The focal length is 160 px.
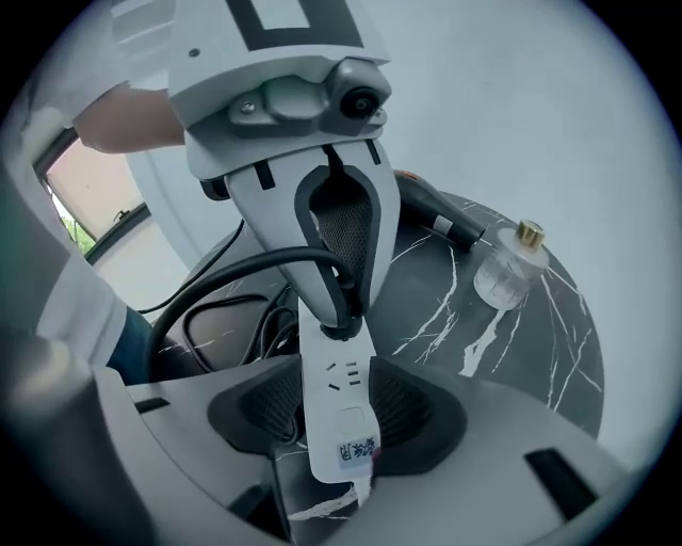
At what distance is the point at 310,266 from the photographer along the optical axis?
0.317 feet

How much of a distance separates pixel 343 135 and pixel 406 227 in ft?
0.753

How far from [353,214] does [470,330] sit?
0.162m

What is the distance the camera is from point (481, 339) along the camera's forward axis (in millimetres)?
124

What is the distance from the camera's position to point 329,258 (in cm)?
9.6

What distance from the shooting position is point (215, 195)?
0.094m

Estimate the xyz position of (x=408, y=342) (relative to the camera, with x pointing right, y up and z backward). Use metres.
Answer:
(0.066, -0.062, -0.138)

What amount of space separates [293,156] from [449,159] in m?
0.553

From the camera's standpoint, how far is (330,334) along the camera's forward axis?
10.0 cm

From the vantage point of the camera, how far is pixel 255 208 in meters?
0.077

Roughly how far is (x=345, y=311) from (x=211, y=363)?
0.539 feet

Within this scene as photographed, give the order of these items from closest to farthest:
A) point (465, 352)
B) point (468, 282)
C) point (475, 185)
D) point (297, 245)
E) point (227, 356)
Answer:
point (297, 245) → point (465, 352) → point (227, 356) → point (468, 282) → point (475, 185)

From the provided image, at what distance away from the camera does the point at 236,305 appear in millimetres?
192

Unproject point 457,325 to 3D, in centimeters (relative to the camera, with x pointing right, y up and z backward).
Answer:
(12.4, -5.1, -14.0)

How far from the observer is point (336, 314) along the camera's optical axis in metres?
0.108

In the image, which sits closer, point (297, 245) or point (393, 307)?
point (297, 245)

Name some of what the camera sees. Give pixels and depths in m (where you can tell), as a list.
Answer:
- white power strip [343,400]
- black plug [343,332]: 0.102 m

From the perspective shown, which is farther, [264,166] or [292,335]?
[292,335]
